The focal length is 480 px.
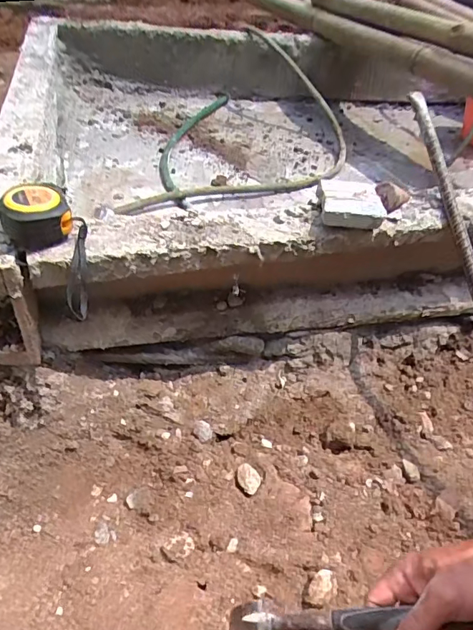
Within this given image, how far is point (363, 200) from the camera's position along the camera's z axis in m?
0.664

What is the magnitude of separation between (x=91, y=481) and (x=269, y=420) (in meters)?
0.267

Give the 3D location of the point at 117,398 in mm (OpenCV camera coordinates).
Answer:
(-168, 118, 683)

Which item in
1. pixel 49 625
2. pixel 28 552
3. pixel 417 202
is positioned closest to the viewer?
pixel 49 625

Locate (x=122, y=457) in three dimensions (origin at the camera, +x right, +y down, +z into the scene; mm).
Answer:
(-155, 193, 655)

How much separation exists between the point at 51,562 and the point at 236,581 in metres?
0.219

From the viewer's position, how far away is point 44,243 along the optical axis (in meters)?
0.551

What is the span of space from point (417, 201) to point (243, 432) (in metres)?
0.434

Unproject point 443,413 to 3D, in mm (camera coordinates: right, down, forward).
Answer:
(337, 160, 787)

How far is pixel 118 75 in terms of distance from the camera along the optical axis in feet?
4.417

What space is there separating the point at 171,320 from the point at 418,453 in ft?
1.384

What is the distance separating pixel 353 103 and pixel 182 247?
3.808ft

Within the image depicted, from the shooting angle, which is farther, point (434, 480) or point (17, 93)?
point (17, 93)

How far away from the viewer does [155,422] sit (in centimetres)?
68.8

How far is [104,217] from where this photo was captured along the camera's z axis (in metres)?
0.615

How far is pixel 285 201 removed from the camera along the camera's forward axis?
3.888ft

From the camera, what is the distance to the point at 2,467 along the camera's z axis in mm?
637

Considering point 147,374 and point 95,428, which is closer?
point 95,428

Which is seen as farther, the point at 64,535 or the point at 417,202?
the point at 417,202

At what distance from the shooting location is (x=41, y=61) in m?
1.020

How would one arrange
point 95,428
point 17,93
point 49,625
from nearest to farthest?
point 49,625 → point 95,428 → point 17,93

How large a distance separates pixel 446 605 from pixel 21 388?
0.535 meters

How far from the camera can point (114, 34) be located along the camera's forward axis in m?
1.260
